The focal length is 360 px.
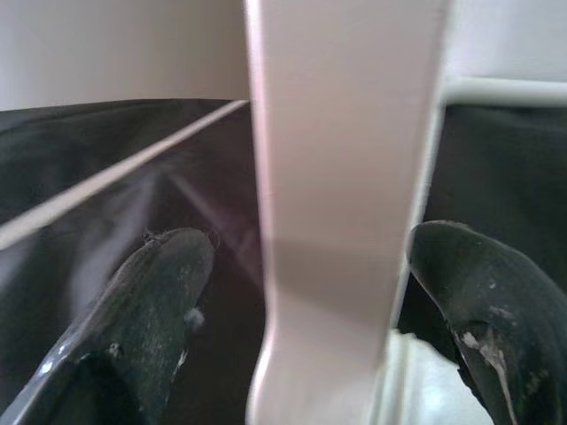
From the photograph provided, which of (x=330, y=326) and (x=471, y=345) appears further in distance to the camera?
(x=330, y=326)

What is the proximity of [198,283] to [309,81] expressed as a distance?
5.5 cm

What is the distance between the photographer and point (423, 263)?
0.089 metres

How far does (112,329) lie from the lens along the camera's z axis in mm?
60

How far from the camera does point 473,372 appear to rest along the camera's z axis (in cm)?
7.2

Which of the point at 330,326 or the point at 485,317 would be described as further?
the point at 330,326

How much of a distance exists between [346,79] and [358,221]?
3.5cm

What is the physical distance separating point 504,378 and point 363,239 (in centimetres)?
4.2

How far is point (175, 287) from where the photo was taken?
7.8 centimetres

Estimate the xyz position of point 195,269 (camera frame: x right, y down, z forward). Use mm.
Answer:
(-22, 15, 89)

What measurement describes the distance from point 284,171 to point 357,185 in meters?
0.018

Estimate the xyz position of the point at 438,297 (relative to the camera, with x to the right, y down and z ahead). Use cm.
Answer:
(3.7, 2.2, 8.6)

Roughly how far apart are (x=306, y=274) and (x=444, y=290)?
0.123 feet

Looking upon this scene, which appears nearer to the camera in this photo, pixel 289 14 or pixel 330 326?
pixel 289 14

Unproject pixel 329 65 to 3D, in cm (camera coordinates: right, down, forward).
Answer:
(1.0, -3.0, 7.5)

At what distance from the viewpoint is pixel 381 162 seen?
84 millimetres

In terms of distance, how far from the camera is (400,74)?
0.074 meters

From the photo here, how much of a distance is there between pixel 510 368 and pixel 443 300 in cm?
2.3

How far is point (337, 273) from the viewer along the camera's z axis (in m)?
0.101

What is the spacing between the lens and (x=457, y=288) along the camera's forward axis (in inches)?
3.09

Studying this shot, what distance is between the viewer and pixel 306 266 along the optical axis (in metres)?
0.103
